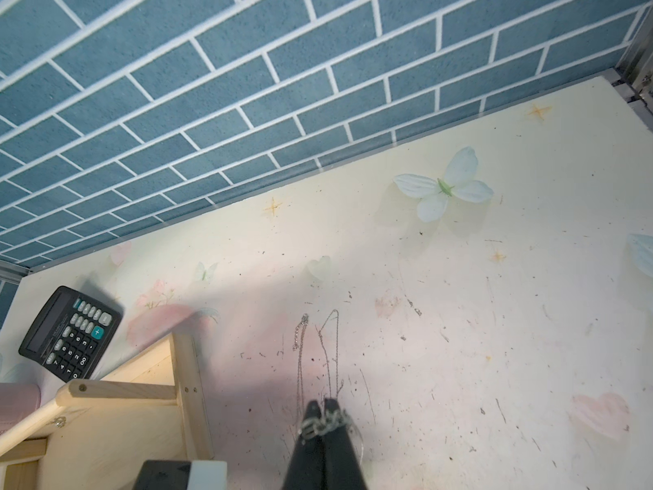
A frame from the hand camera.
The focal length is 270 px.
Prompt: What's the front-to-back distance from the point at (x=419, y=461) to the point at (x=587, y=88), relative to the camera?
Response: approx. 105 millimetres

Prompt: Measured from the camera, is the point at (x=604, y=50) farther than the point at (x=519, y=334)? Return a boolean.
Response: true

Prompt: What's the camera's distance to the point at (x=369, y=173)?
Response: approx. 416 millimetres

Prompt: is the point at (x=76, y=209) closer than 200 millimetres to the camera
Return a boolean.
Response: false

